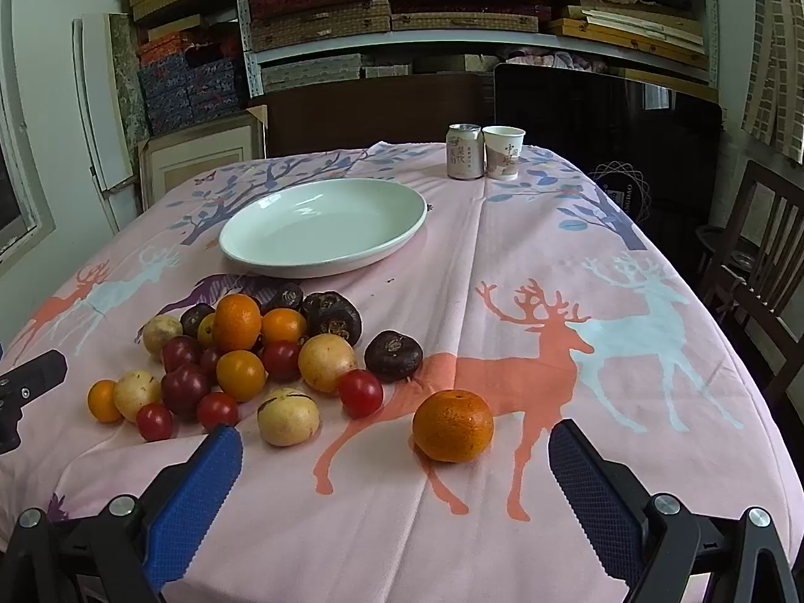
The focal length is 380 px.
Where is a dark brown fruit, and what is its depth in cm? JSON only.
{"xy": [393, 355], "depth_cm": 27.2}
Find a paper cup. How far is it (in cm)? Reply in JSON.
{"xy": [504, 142], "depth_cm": 55.5}
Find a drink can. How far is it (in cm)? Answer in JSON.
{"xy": [465, 151], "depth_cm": 58.2}
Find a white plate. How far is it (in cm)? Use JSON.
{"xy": [345, 223], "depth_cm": 48.8}
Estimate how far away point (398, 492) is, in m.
0.197
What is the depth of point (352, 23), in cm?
106.2
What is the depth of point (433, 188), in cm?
58.7
